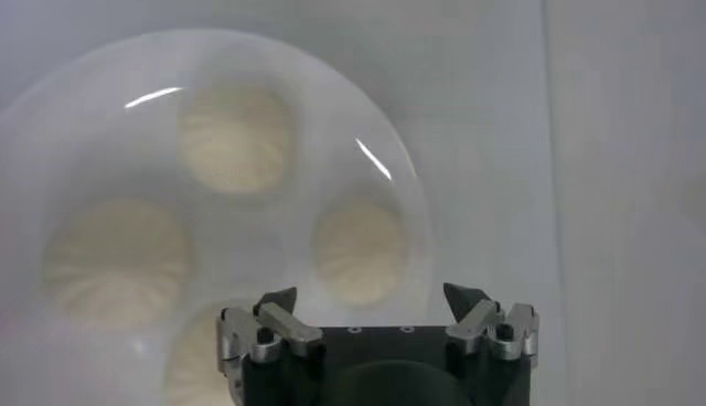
Input: Which sits in front relative to the camera, the plate near (66, 132) or pixel (551, 370)?
A. the plate near (66, 132)
B. pixel (551, 370)
Output: A. the plate near (66, 132)
Input: From the camera, how far is pixel (373, 128)?
A. 0.306 m
B. 0.743 m
C. 0.477 m
D. 1.158 m
Output: A. 0.306 m
Input: Quick one: depth of pixel (403, 257)?
A. 0.218 m
B. 0.146 m
C. 0.097 m
D. 0.326 m
Output: D. 0.326 m
